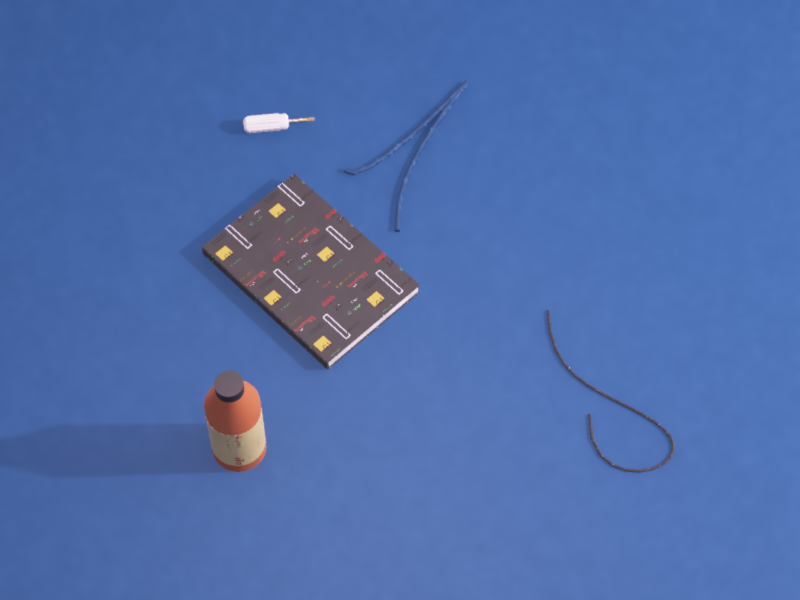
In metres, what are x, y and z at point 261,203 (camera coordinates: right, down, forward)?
(-0.157, -0.109, 2.398)

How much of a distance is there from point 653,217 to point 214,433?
0.577 m

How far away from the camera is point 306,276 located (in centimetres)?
235.0

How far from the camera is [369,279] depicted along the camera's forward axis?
234.7 cm

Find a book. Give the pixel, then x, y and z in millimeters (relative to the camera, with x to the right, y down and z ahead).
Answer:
(311, 270), at (-99, -33, 2353)

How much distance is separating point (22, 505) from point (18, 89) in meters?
0.539

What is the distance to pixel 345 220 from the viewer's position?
238.6 cm

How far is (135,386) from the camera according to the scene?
7.547 feet

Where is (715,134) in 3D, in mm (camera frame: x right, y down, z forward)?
(367, -193, 2460)

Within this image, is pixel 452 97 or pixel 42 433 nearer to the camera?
pixel 42 433

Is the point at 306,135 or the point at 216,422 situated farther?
the point at 306,135

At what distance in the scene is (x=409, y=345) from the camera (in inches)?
91.49

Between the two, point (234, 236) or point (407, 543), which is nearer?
point (407, 543)

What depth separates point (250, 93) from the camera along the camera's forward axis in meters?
2.493

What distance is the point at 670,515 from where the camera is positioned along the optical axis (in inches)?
87.45

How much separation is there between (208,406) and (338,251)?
0.289 metres

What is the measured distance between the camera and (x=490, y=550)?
2.203m

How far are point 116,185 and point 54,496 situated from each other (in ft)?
1.289
